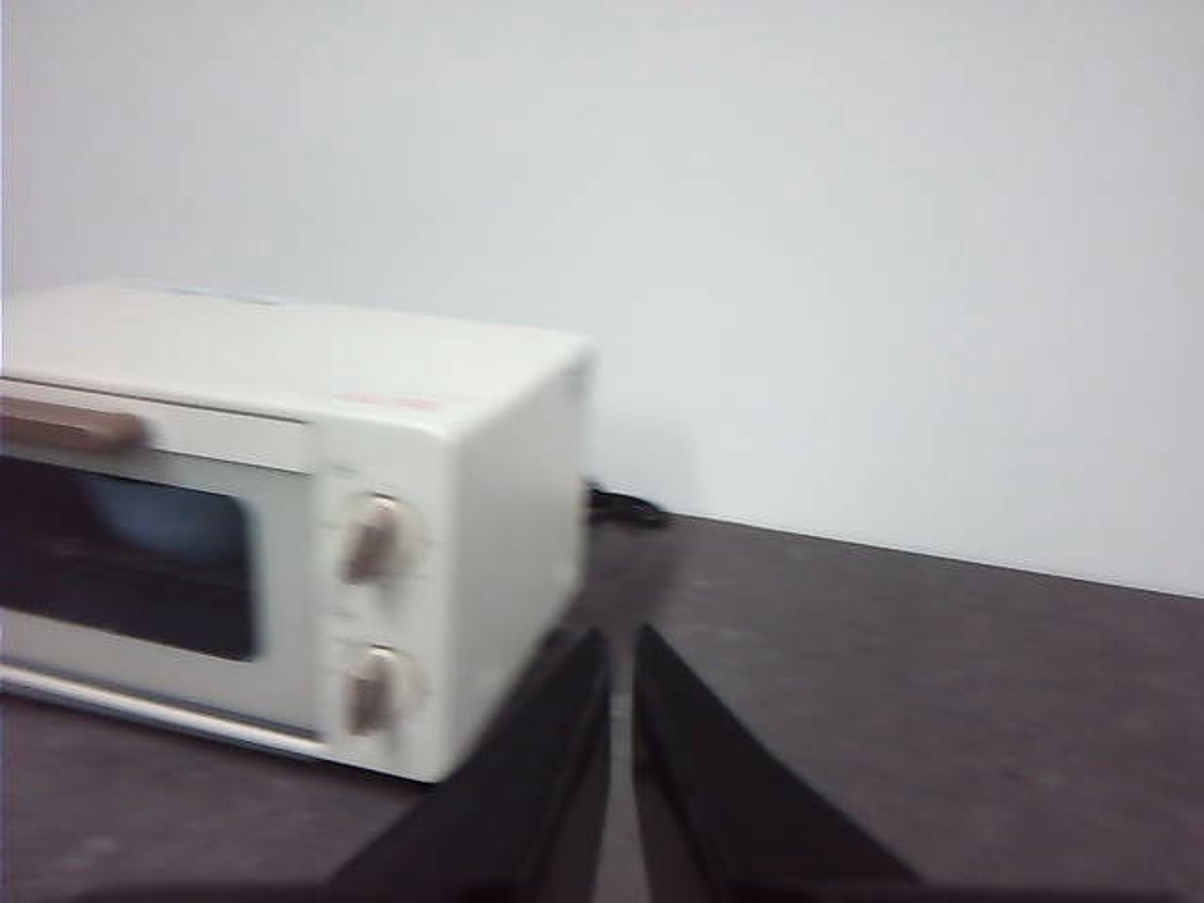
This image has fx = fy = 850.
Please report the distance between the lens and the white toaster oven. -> About 371 millimetres.
